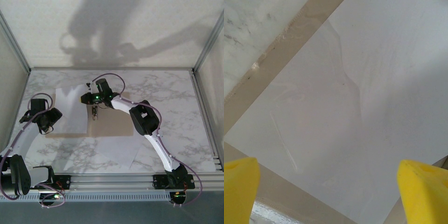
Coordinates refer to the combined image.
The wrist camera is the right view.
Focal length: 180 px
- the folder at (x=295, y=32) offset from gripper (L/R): 3.0 centimetres to the left
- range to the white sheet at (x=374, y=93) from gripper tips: 12.4 centimetres
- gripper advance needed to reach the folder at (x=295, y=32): 10.3 centimetres
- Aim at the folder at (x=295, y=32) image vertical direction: up
